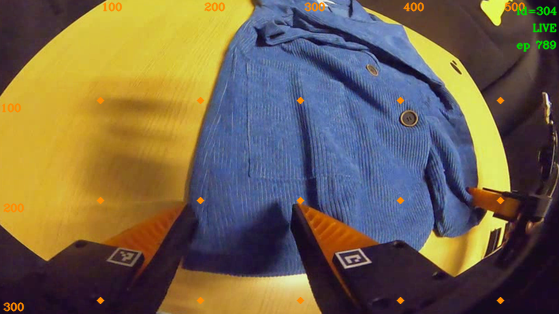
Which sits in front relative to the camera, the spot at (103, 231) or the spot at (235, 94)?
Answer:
The spot at (103, 231).
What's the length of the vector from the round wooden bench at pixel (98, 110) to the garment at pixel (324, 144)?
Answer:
22.5 centimeters.
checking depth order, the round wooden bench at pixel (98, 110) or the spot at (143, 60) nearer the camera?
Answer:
The round wooden bench at pixel (98, 110).
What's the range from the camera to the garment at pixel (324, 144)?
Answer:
19.2 centimeters.
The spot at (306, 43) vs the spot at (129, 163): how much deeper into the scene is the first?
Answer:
9.0 centimeters.
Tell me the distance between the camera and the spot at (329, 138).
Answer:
19.7 centimeters.
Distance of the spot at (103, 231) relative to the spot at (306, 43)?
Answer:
31.2 centimeters.
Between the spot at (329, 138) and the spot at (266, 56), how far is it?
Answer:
13.7 centimeters.
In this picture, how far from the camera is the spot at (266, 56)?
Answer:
23.4 centimeters.
